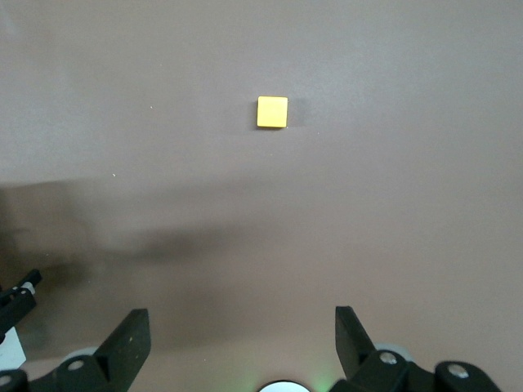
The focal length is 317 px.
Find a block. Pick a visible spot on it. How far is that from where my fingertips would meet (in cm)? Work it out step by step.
Where the fingertips would meet: pixel (242, 312), depth ≈ 16.4 cm
Block: pixel (272, 112), depth ≈ 54.3 cm
Ahead = object depth - fingertip depth = 54.3 - 16.4 = 37.9 cm
Right of the fingertips ≈ 2.6 cm
Down from the fingertips ≈ -20.6 cm
Distance = √(ahead² + right² + down²) = √(37.9² + 2.6² + (-20.6)²) = 43.2 cm
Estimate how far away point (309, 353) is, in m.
0.690
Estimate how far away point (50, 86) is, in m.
0.586
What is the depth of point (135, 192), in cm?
62.4
